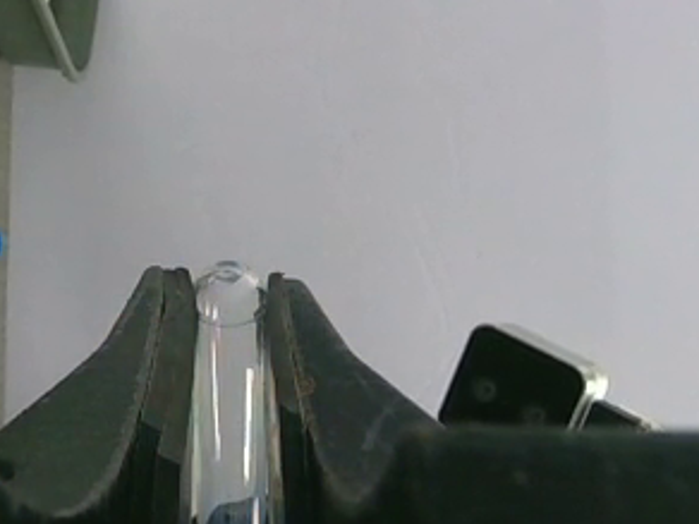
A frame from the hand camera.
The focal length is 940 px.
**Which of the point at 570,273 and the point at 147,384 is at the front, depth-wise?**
The point at 147,384

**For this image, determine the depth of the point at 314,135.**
Roughly 31.4 inches

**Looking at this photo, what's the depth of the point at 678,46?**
Roughly 32.1 inches

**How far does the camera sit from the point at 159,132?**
Roughly 31.2 inches

